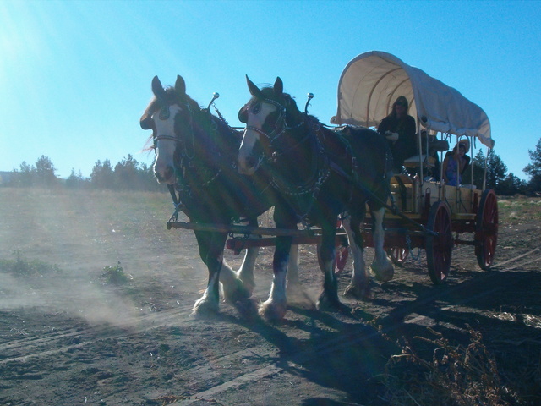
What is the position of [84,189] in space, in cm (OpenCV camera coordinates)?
(-1288, -91, 3731)

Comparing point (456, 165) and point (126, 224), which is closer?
point (456, 165)

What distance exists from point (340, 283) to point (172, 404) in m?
4.75

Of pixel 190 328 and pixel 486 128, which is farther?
pixel 486 128

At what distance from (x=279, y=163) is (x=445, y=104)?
13.6 feet

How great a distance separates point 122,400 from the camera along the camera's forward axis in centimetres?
333

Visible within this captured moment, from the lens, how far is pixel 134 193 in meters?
32.7

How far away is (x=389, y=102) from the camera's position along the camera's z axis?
375 inches

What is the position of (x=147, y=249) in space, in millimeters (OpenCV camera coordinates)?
(-2729, 1041, 11922)

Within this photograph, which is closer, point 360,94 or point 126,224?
point 360,94

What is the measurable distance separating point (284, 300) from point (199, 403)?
226cm

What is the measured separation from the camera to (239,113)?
5.22 metres

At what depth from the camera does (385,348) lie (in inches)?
173

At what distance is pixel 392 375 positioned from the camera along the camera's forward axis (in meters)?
3.49

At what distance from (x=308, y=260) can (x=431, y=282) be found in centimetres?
309

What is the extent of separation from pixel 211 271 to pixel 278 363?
5.89 ft

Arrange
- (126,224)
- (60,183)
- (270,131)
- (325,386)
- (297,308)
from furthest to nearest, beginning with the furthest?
(60,183)
(126,224)
(297,308)
(270,131)
(325,386)

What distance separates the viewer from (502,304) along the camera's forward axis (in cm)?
602

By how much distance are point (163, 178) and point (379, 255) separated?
3.33 metres

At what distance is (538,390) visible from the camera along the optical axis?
3.06m

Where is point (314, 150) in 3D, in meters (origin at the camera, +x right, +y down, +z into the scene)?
(0.44, -0.53, 5.40)

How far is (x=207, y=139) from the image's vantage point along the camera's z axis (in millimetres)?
5707

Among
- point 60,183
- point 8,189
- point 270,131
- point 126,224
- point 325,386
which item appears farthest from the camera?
point 60,183
